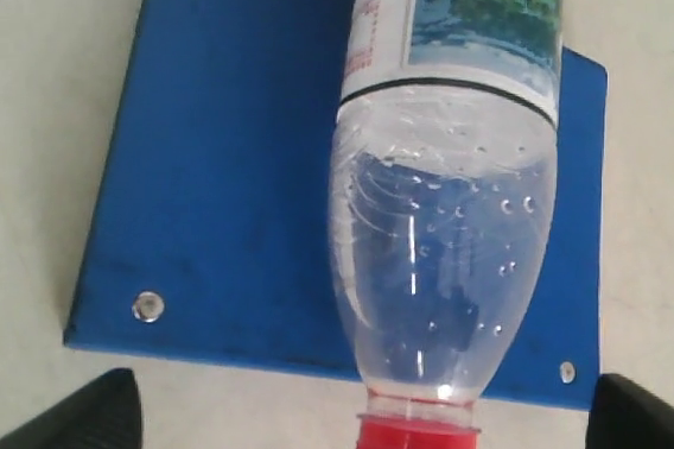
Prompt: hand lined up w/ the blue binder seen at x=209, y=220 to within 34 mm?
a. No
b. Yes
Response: a.

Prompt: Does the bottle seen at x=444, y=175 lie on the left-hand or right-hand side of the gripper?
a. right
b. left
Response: a.

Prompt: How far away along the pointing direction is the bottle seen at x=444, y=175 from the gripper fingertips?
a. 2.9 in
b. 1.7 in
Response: b.

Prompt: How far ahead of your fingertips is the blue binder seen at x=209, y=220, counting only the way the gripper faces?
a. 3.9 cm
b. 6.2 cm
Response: b.

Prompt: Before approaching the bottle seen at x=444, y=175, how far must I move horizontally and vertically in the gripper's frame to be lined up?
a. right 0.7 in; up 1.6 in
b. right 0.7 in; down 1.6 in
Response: a.

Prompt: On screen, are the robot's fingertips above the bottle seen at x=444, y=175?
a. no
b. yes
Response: a.

